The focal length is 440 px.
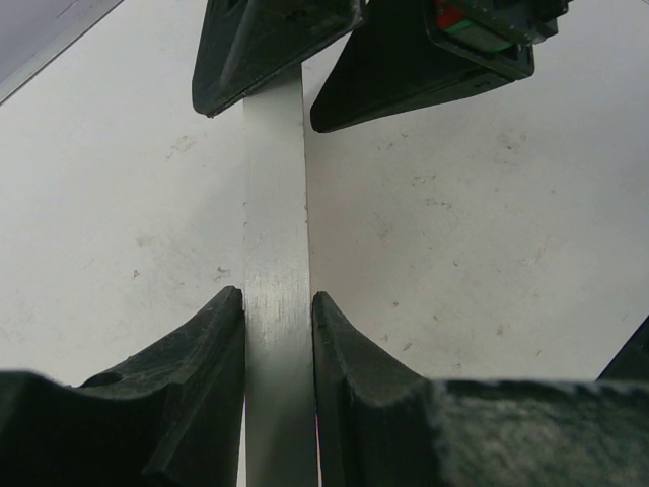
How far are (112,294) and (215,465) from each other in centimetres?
42.6

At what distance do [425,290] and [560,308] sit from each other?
5.47 inches

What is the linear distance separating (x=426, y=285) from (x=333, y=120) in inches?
12.52

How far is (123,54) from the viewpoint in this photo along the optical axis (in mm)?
528

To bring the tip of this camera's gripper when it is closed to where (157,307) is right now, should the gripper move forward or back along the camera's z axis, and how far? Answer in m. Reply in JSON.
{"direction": "forward", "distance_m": 0.309}

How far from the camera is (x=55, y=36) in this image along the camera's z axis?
53.6cm

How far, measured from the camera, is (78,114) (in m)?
0.509

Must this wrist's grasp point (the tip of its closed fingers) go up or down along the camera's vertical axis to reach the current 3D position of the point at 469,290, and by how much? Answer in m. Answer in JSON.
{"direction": "down", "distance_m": 0.031}

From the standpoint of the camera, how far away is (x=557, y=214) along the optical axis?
49.1 centimetres

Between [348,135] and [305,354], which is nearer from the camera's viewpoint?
[305,354]

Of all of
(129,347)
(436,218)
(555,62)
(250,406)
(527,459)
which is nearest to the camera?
(527,459)

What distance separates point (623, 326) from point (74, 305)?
1.892 feet

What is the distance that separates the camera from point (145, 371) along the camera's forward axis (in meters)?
0.077

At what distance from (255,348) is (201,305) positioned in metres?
0.358

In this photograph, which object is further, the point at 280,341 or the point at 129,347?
the point at 129,347

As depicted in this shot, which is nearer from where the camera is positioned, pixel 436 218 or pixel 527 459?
pixel 527 459

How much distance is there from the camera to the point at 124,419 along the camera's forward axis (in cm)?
4.4

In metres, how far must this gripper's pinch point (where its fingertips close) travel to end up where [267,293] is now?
0.024

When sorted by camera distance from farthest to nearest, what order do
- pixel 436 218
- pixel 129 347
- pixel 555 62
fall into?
pixel 555 62 > pixel 436 218 > pixel 129 347

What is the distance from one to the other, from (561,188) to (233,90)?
1.505 feet

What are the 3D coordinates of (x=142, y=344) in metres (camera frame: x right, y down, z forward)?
(-0.191, 0.106, 0.444)

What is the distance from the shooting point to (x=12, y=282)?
0.460 meters

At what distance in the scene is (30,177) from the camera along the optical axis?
0.489m

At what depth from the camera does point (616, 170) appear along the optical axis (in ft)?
1.652

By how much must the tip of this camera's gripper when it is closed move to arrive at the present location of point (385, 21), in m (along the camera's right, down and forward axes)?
(0.037, -0.098, 0.010)

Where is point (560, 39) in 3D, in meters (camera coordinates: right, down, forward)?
(0.279, -0.243, 0.541)

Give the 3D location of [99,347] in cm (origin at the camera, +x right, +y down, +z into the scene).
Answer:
(-23.9, 11.0, 44.7)
